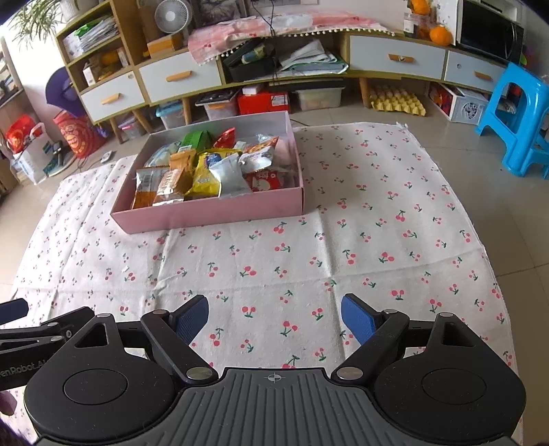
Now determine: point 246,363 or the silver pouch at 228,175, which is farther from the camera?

the silver pouch at 228,175

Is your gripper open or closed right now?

My gripper is open.

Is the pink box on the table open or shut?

Open at the top

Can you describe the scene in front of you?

A table covered with a white cloth that has a small red floral pattern stands in front of me, with a pink box of assorted packets near its far side. Behind it are desks with white drawers, storage containers on the floor, and a blue plastic stool off to the right. My two black gripper fingers are visible at the bottom of the view.

